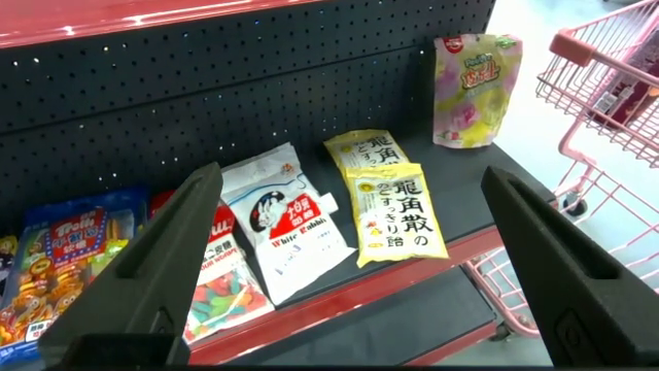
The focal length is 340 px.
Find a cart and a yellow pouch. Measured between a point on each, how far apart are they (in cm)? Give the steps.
Cart: pixel (587, 88), depth ≈ 57.8 cm
Yellow pouch: pixel (399, 232), depth ≈ 49.7 cm
Difference in the image plane ≈ 41.7 cm
Depth difference = 57.8 − 49.7 = 8.1 cm
Straight-line distance = √(difference in the image plane² + depth difference²) = √(41.7² + 8.1²) = 42.5 cm
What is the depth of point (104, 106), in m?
0.468
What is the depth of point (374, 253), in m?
0.477
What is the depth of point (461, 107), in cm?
61.3
